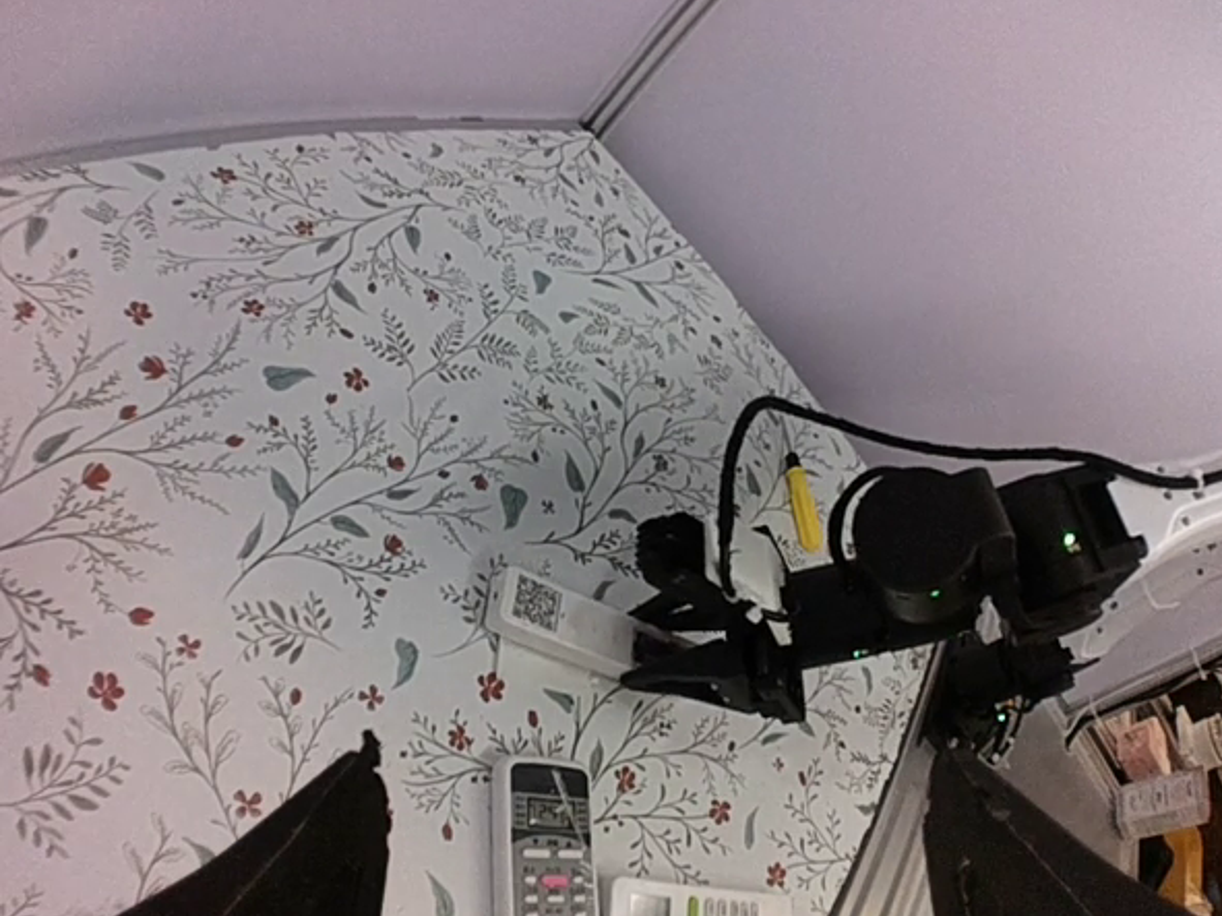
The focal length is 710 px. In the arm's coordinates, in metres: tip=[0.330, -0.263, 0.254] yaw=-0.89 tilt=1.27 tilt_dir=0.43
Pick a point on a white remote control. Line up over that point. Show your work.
White remote control: pixel (544, 883)
Spot straight below the gripper: (299, 866)
Offset right in the picture ≈ 0.115 m
Offset up in the picture ≈ 0.013 m (as if seen from straight overhead; perspective puts the point's pixel below the landing spot)
Picture right, in the arm's axes = (cos(yaw), sin(yaw)) = (cos(-0.89), sin(-0.89)) = (0.629, -0.777)
Picture up, in the arm's axes = (-sin(yaw), cos(yaw)) = (0.777, 0.629)
Move = offset right × picture right + offset up × picture up = 0.115 × (0.629, -0.777) + 0.013 × (0.777, 0.629) = (0.082, -0.081) m
New position = tip + move = (0.330, -0.263) + (0.082, -0.081) = (0.412, -0.344) m
Length of the move = √(0.082² + (-0.081)²) = 0.115 m
Lined up to begin with (within 0.02 m)? 0.115 ≥ 0.02, so no
